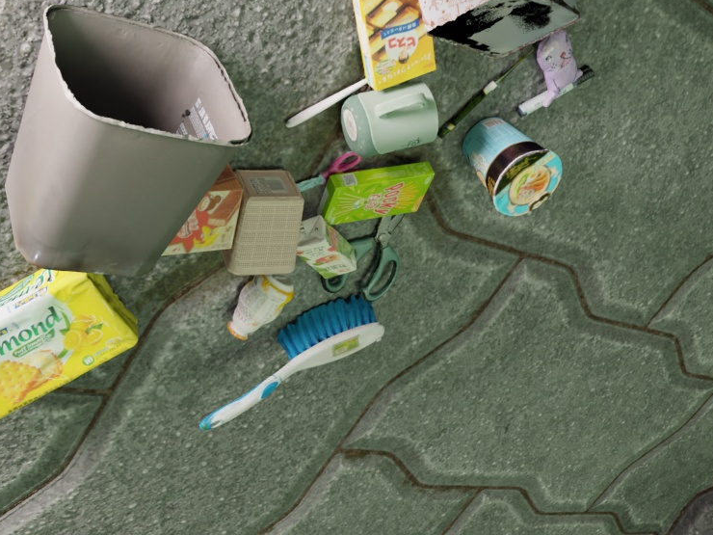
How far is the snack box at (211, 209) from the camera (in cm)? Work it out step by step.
Opposite edges: (230, 166), (165, 255)
Real span ~ 13.4 cm
Span in pixels = sqrt((230 - 165)**2 + (255 - 166)**2) = 110 px
Focal length ~ 880 px
Depth = focal length * real span / span in pixels = 880 * 13.4 / 110 = 107.2 cm
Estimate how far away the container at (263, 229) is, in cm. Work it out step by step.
Opposite edges: (273, 169), (258, 275)
Real span ~ 13.8 cm
Span in pixels = sqrt((273 - 258)**2 + (275 - 169)**2) = 107 px
Depth = focal length * real span / span in pixels = 880 * 13.8 / 107 = 113.5 cm
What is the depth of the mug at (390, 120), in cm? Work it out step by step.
Opposite edges: (341, 130), (437, 107)
Real span ~ 12.4 cm
Span in pixels = sqrt((437 - 341)**2 + (130 - 107)**2) = 99 px
Depth = focal length * real span / span in pixels = 880 * 12.4 / 99 = 110.2 cm
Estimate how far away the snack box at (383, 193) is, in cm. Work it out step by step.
Opposite edges: (322, 201), (431, 183)
Real span ~ 15.4 cm
Span in pixels = sqrt((431 - 322)**2 + (201 - 183)**2) = 110 px
Depth = focal length * real span / span in pixels = 880 * 15.4 / 110 = 123.2 cm
